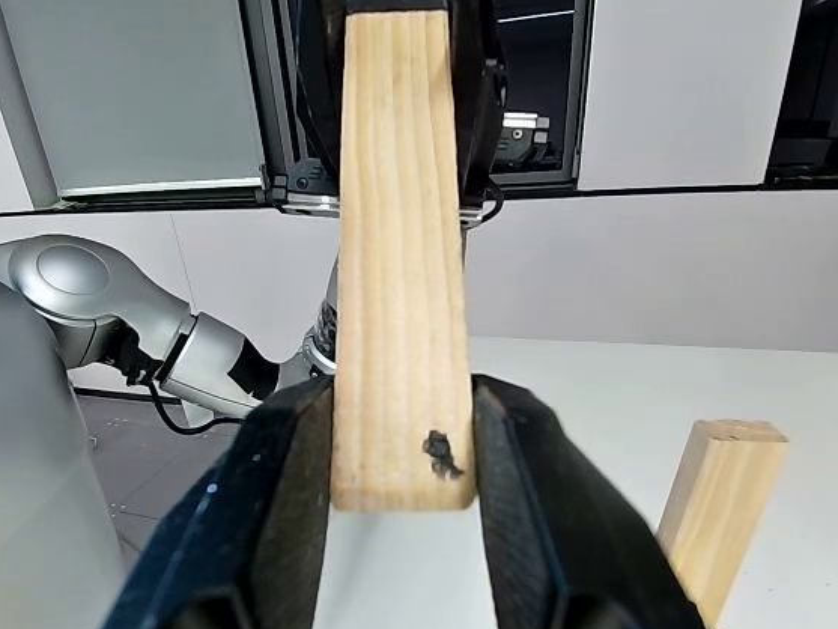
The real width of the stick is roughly 0.03 m.
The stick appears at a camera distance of 0.11 m.
